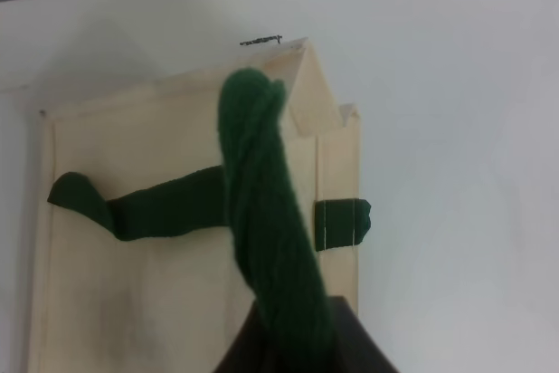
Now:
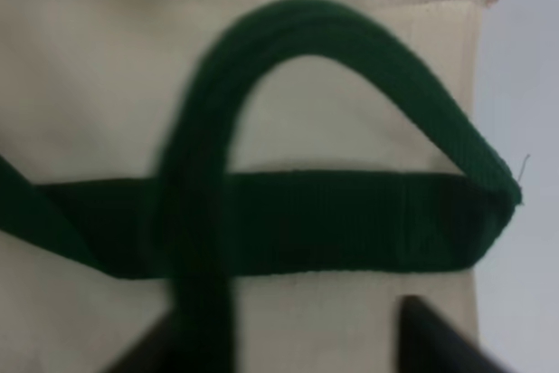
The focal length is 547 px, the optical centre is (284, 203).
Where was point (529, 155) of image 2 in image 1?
[391, 199]
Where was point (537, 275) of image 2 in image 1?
[403, 262]
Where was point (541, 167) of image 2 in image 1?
[398, 206]
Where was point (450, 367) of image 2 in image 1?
on the gripper
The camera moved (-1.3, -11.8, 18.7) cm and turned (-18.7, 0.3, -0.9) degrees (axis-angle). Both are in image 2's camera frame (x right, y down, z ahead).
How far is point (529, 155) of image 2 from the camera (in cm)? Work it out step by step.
Same point in image 1: (391, 199)
Lens distortion: small
With the camera's turn undone = (391, 199) rotated by (18.7, -0.3, 0.9) degrees = (396, 15)
Disparity in y = 15 - 155 = -140 px
Pixels from centre = 15 - 203 = -188 px
Depth = (focal length * move down - pixels from centre * move ahead) / disparity = (547 * (-11.8) - (-188) * 18.7) / (-140) = (-6454.6 - (-3515.6)) / (-140) = -2939 / (-140) = 21.0 cm
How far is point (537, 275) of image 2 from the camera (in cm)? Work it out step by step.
Same point in image 1: (403, 262)
Lens distortion: small
With the camera's turn undone = (403, 262) rotated by (18.7, -0.3, 0.9) degrees = (403, 83)
Disparity in y = 83 - 275 = -192 px
Pixels from centre = 83 - 203 = -120 px
Depth = (focal length * move down - pixels from centre * move ahead) / disparity = (547 * (-11.8) - (-120) * 18.7) / (-192) = (-6454.6 - (-2244)) / (-192) = -4210.6 / (-192) = 21.9 cm
